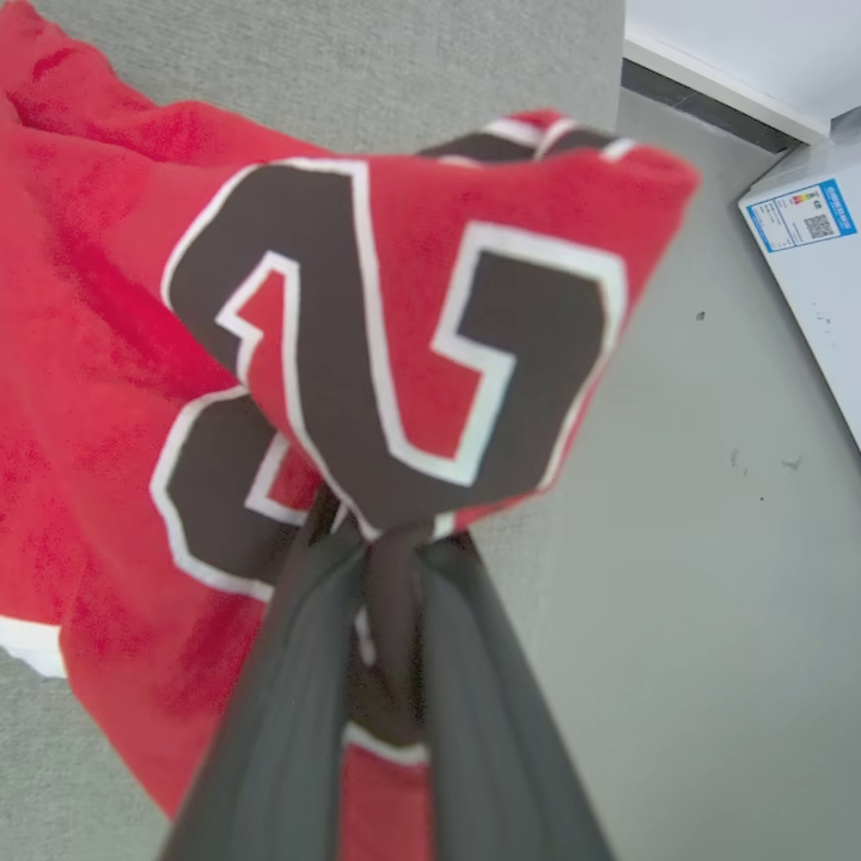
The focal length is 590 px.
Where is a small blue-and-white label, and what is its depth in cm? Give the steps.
Location: (797, 215)
Edges: (754, 232), (845, 205)
Span in pixels = sqrt((845 - 754)^2 + (232 - 205)^2) = 95 px
Real span ≈ 9.9 cm
Distance = focal length * real span / span in pixels = 590 * 9.9 / 95 = 61.5 cm
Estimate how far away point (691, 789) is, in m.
0.780
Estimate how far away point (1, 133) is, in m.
0.136
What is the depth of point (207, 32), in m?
0.192
